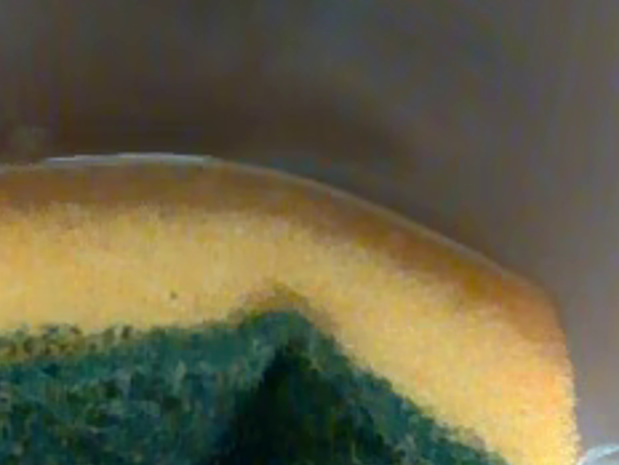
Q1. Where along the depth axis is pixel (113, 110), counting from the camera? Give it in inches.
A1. 3.1

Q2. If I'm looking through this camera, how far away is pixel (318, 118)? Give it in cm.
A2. 8.3

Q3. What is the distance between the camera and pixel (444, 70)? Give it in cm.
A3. 8.4

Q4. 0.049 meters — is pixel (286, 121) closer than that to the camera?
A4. No.

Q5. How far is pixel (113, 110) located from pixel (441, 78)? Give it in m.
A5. 0.030

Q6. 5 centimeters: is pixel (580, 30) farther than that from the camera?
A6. Yes.

